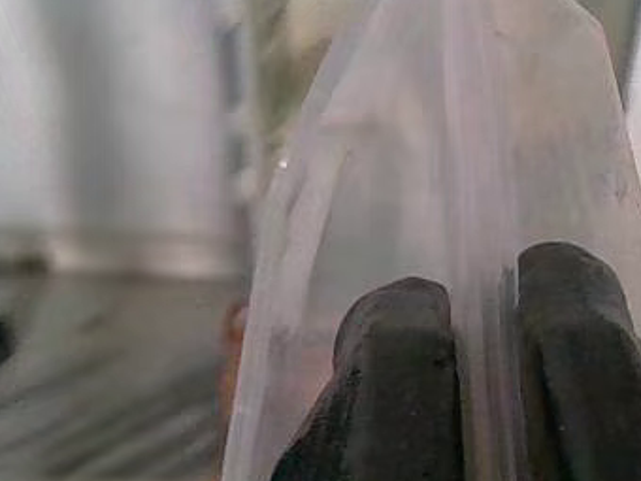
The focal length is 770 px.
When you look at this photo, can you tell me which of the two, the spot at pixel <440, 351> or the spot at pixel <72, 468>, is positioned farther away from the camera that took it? The spot at pixel <72, 468>.
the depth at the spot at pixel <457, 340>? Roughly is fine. Around 3 inches.
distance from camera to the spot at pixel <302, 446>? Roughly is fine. Around 3 inches.
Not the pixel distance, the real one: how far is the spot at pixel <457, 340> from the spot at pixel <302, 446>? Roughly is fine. Around 1 inch.
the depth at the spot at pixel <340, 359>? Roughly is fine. Around 3 inches.
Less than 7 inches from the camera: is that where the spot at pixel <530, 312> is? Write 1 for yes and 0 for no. 1
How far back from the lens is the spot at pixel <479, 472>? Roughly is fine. Around 3 inches.
